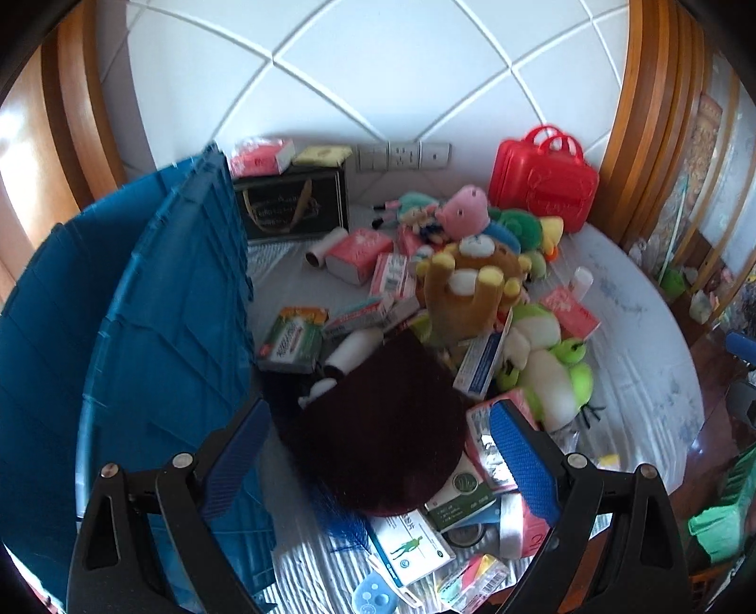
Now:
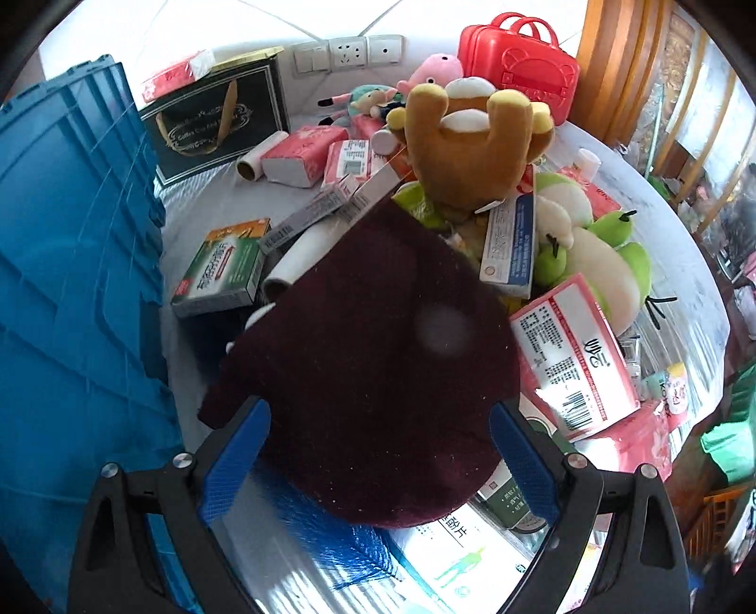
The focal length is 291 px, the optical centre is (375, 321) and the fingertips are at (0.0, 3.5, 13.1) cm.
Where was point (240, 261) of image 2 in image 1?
[307, 342]
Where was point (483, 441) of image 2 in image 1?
[432, 476]
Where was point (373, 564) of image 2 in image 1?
[357, 540]
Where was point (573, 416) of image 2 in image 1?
[497, 476]
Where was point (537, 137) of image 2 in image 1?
[508, 299]
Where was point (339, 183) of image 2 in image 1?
[380, 301]
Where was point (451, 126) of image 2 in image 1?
[452, 287]
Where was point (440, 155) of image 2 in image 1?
[442, 304]
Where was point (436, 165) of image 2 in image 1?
[440, 309]
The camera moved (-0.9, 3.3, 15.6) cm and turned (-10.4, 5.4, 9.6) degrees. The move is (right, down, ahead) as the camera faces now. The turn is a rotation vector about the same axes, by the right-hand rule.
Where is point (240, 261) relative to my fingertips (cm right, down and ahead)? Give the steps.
In image 1: (307, 342)
Lens distortion: too large to triangulate
Estimated depth ~ 25.6 cm
Right of the camera ~ -13.2 cm
Down from the camera ~ -5.9 cm
From the fingertips = (right, down, depth) - fingertips = (-13.2, -5.9, 25.6) - (0.0, 3.5, 13.1) = (-13.2, -9.4, 12.5) cm
Between the fingers? no
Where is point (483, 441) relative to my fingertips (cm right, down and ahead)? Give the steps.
In image 1: (432, 476)
Lens distortion: large, but it has little effect on this depth
With the camera's turn undone = (432, 476) rotated by (10.4, -5.4, -9.6) degrees = (420, 404)
Disparity in x = 420 - 483 = -63 px
Pixels from centre = 420 - 375 = 45 px
Depth = (focal length * move right - pixels from centre * move ahead) / disparity = (291 * (-0.9) - 45 * 15.6) / (-63) = (-261.9 - 702) / (-63) = -963.9 / (-63) = 15.3 cm
Right of the camera ~ 6.3 cm
Down from the camera ~ 7.1 cm
From the fingertips = (right, down, depth) - fingertips = (6.3, 7.1, 15.3) - (0.0, 3.5, 13.1) = (6.3, 3.6, 2.2) cm
Between the fingers? no
